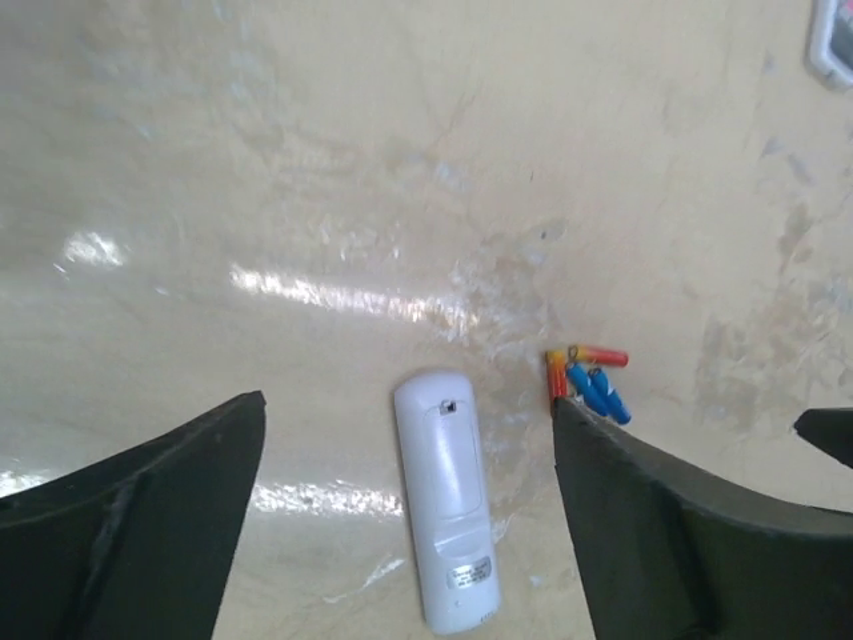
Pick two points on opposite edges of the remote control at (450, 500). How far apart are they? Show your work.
True size: about 4.4 cm
Edge pixels: (407, 507), (486, 496)
Apparent size = sqrt((486 - 407)^2 + (507 - 496)^2) = 80 px
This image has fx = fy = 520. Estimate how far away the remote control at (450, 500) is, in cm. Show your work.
Distance = focal length * true size / apparent size = 520 * 4.4 / 80 = 28.6 cm
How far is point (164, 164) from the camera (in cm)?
24.6
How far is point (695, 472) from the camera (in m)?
0.092
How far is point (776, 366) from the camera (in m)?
0.425
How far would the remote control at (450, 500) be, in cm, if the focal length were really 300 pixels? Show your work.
Distance = focal length * true size / apparent size = 300 * 4.4 / 80 = 16.5 cm
